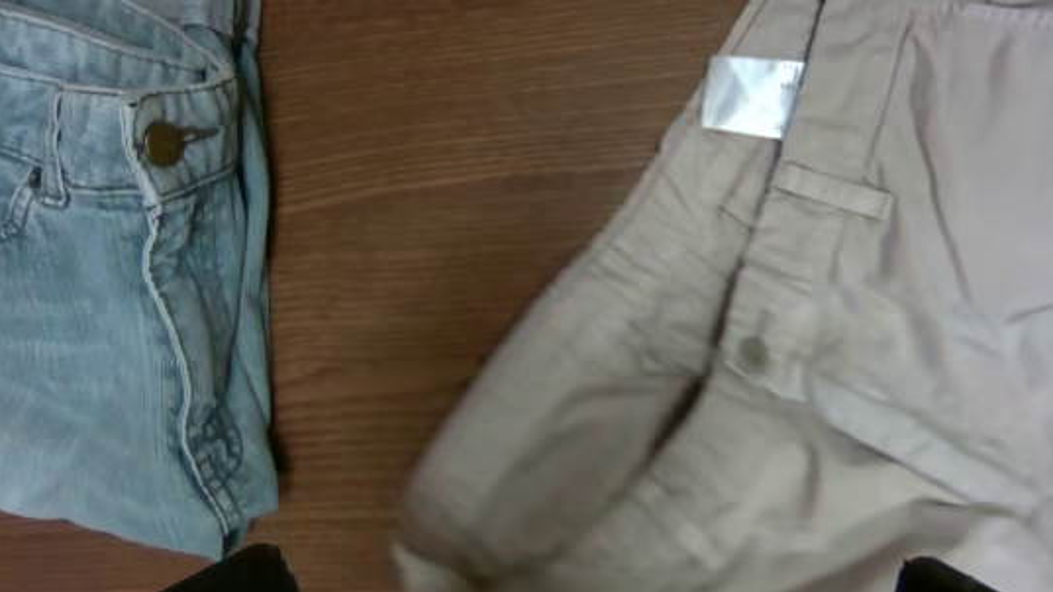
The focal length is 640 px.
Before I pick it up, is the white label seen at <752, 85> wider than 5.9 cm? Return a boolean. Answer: false
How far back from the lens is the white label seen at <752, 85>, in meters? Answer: The white label seen at <752, 85> sits about 0.308 m away.
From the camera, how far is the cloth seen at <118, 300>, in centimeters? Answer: Depth: 27.3 cm.
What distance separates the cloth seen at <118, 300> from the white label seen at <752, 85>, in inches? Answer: 12.0 in
